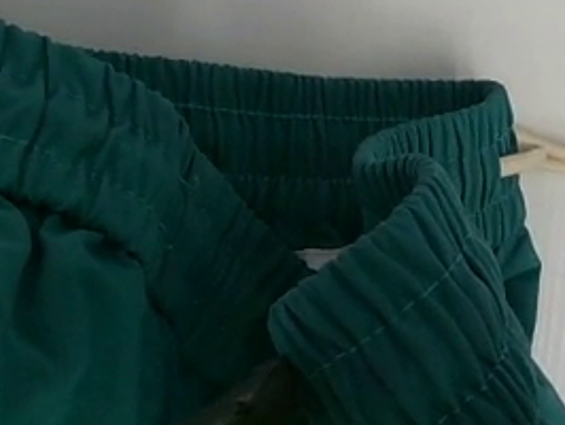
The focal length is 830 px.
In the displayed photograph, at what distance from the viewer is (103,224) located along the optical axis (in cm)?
18.8

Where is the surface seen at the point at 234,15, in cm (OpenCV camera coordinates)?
(-1.3, -5.7, 25.2)

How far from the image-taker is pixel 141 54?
245 millimetres

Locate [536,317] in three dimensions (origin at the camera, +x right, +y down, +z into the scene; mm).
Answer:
(89, 37, 282)

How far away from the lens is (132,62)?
0.795ft

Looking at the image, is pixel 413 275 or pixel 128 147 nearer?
pixel 413 275

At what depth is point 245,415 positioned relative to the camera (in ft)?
0.364

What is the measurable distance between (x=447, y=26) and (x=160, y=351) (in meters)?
0.141

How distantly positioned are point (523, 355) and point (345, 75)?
139 mm

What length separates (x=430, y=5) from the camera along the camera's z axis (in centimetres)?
26.4

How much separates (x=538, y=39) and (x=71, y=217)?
0.550 feet

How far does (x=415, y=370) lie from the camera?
139 mm

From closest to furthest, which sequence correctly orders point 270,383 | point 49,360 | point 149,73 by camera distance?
point 270,383 < point 49,360 < point 149,73

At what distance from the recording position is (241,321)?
216 millimetres

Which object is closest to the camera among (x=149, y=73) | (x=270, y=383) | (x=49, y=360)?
(x=270, y=383)

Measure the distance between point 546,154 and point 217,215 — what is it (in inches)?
4.93

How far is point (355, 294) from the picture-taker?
5.58 inches

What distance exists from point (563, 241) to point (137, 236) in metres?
0.165

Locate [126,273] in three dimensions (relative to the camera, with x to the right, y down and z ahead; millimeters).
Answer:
(-33, 13, 190)

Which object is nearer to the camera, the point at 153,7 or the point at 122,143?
the point at 122,143

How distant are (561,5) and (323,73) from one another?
8.6 cm

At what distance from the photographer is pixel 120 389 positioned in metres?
0.183

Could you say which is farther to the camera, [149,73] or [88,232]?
[149,73]
